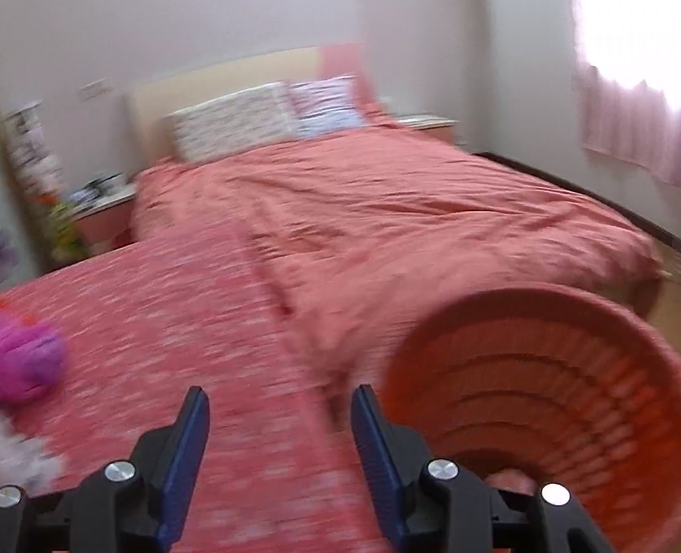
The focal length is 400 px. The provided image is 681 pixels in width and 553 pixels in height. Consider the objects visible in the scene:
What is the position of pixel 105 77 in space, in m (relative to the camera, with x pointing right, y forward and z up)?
(-1.355, 1.850, 1.244)

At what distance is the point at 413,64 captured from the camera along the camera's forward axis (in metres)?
2.571

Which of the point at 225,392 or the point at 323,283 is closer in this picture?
the point at 225,392

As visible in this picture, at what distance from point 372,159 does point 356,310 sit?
1116mm

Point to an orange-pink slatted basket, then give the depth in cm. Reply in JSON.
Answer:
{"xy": [553, 395], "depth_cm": 36.0}

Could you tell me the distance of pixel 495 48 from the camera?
2554mm

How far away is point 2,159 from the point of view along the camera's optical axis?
1.669 m

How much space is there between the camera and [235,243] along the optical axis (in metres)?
0.464

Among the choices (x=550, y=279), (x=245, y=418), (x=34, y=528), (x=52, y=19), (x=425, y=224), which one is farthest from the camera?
(x=52, y=19)

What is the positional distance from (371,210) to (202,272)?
0.839 metres

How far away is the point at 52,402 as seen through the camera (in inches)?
9.76

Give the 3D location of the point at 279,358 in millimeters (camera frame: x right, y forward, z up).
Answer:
(-44, 282, -60)

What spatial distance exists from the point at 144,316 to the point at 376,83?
2641mm

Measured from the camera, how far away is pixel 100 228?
1.886 m

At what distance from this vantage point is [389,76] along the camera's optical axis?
2.550 m

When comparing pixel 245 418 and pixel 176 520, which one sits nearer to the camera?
pixel 176 520

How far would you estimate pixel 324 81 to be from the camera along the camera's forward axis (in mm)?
2265

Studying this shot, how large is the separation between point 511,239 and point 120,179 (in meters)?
2.134
